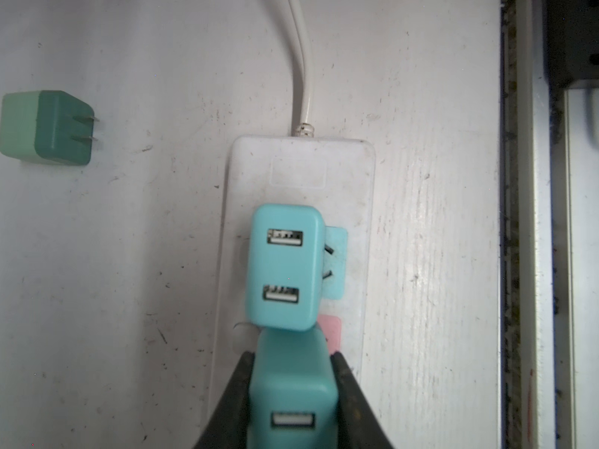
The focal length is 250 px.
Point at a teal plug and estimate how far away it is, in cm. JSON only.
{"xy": [294, 388], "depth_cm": 6.9}
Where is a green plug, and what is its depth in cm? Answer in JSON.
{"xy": [46, 120], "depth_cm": 16.1}
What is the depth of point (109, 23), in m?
0.188
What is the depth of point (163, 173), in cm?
17.6
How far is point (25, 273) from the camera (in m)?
0.187
